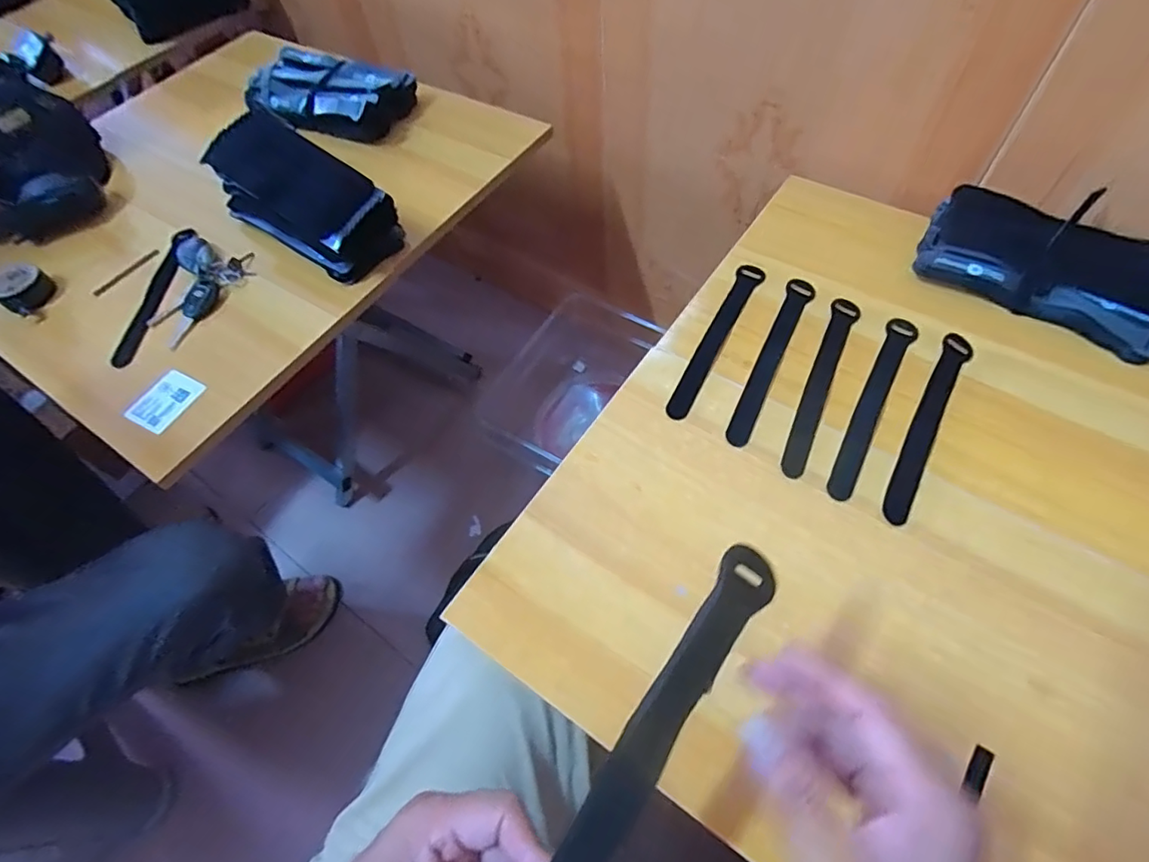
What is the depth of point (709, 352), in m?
0.522
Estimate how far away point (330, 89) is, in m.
0.729
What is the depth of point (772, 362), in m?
0.502
